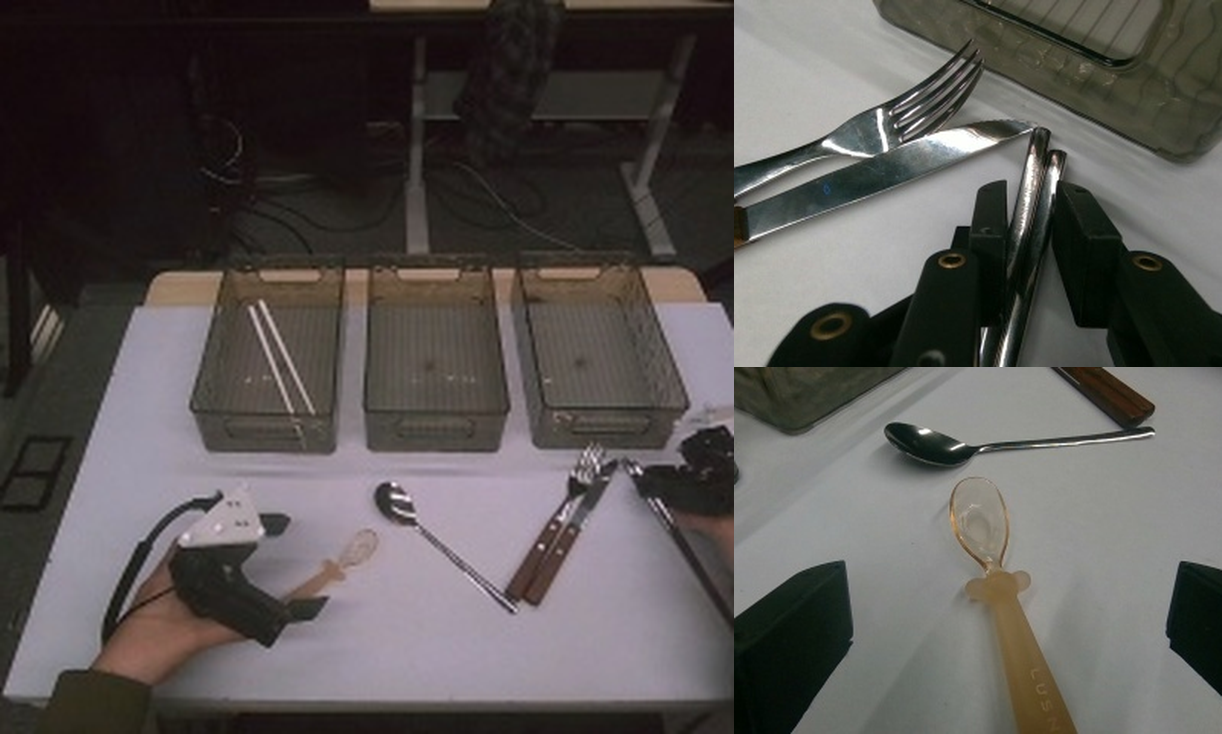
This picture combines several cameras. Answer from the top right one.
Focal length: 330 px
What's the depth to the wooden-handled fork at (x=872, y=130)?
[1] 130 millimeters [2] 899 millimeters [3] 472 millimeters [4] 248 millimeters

[1] 130 millimeters

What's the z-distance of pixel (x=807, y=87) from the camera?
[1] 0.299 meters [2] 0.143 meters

[2] 0.143 meters

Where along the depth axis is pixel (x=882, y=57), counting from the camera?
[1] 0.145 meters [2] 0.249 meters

[1] 0.145 meters

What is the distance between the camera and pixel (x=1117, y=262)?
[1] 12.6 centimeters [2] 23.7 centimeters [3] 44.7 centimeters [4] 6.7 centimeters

[4] 6.7 centimeters

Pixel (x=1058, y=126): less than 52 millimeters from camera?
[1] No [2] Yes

[1] No

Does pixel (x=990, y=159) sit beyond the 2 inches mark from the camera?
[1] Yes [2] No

[1] Yes

